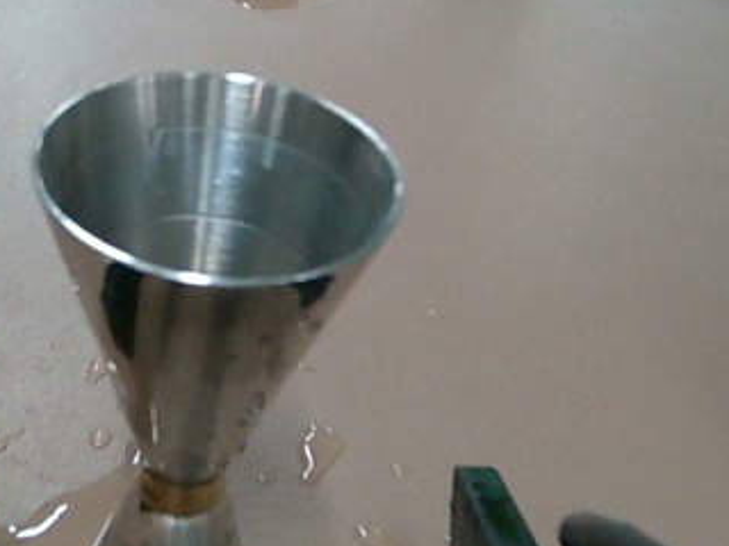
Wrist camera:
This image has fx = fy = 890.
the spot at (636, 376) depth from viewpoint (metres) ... 0.279
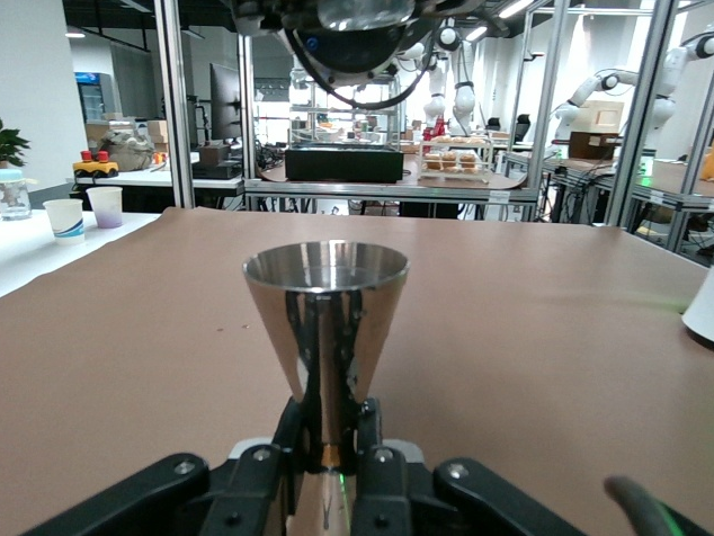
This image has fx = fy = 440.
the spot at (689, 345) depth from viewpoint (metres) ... 0.542
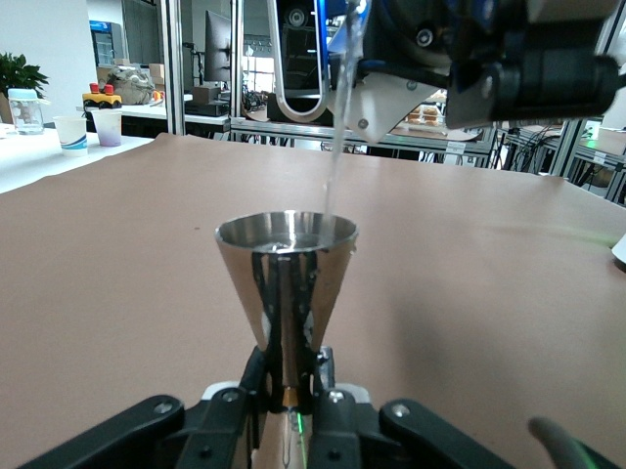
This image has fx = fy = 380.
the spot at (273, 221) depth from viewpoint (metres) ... 0.137
